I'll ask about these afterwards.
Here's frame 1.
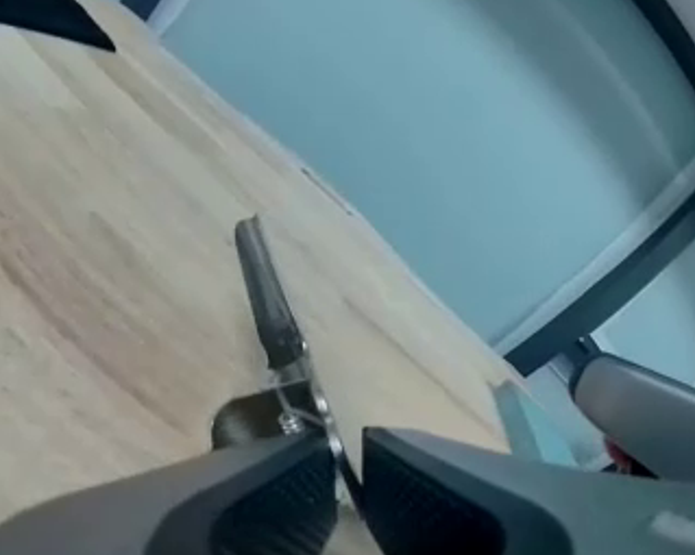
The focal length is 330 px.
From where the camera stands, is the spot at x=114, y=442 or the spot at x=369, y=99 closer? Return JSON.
{"value": "spot at x=114, y=442"}
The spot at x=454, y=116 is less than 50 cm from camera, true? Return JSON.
{"value": false}
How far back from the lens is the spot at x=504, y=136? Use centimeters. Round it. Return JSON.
{"value_cm": 83}
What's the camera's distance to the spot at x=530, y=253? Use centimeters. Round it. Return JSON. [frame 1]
{"value_cm": 94}
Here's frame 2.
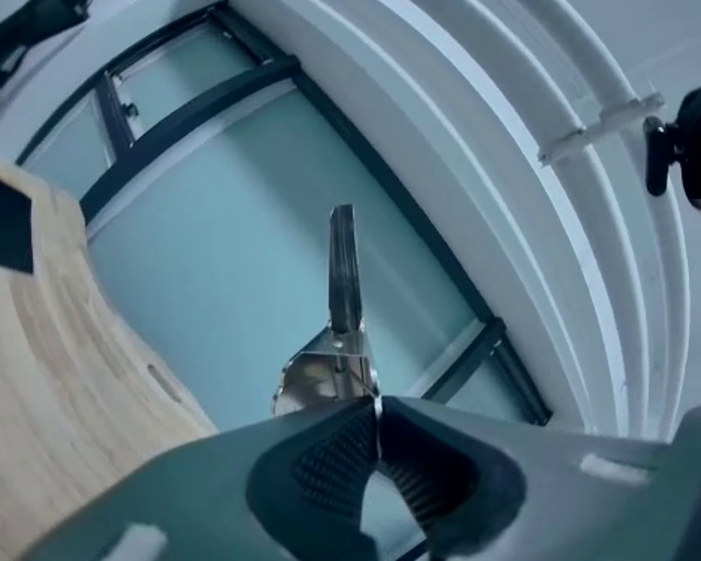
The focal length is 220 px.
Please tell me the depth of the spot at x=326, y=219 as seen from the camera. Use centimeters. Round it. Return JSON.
{"value_cm": 96}
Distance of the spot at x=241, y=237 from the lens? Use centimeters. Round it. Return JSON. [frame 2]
{"value_cm": 90}
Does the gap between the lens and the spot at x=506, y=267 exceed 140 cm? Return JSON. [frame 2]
{"value": false}
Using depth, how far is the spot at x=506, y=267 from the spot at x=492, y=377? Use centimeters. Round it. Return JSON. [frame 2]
{"value_cm": 67}
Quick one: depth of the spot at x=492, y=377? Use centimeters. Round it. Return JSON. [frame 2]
{"value_cm": 104}
